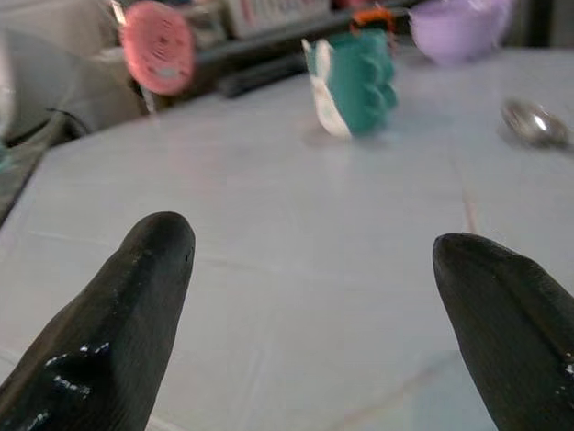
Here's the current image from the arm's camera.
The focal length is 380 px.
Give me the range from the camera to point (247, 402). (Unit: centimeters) ~16.2 cm
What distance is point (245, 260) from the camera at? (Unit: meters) ~0.252 m
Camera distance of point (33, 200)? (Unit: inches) ~18.2 in
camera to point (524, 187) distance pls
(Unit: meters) ~0.255 m
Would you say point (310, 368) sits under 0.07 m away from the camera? No
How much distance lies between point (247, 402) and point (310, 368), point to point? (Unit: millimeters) ~32 mm
